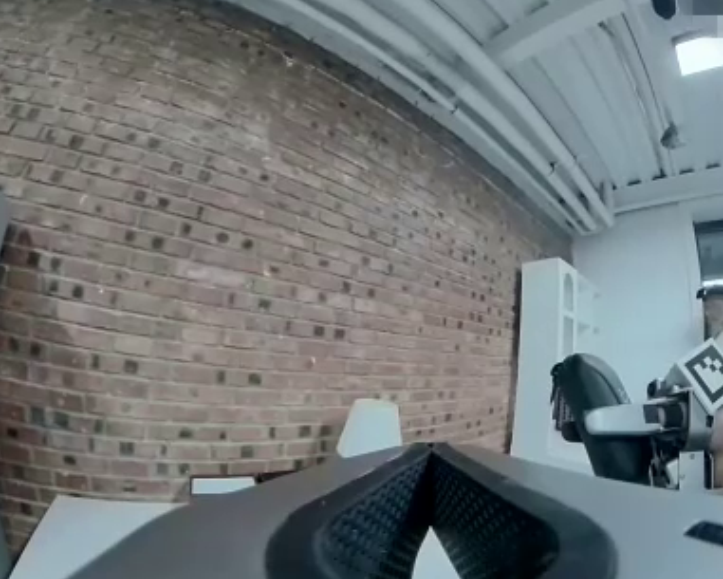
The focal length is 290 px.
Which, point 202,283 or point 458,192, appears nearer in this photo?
point 202,283

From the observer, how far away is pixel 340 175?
114.1 centimetres

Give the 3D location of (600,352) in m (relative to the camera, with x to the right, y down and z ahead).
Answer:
(1.973, 0.533, 1.831)

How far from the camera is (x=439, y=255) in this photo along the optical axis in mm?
1381

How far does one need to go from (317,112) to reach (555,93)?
5.130ft

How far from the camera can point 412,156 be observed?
1.36 metres

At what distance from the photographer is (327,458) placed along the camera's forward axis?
980mm

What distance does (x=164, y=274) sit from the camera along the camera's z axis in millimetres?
806

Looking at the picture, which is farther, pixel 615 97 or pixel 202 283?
pixel 615 97

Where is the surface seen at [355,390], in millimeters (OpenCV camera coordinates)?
(-30, 388, 1078)

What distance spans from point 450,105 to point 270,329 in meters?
1.39

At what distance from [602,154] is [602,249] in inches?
35.42

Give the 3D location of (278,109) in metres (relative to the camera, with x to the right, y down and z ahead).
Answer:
(-0.346, -0.694, 1.025)

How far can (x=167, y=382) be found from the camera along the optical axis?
77.5 centimetres

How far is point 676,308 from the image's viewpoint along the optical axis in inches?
56.86

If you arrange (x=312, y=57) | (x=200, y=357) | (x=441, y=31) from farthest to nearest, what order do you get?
(x=312, y=57) → (x=441, y=31) → (x=200, y=357)

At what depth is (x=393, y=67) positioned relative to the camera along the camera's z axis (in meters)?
1.15

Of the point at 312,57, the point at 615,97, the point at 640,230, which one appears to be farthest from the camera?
the point at 640,230

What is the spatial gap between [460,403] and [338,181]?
1.21 metres

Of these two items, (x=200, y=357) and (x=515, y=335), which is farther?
(x=515, y=335)

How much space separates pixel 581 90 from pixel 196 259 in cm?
229.6

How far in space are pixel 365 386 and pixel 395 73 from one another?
1557 millimetres

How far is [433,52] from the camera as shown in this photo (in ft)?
3.55
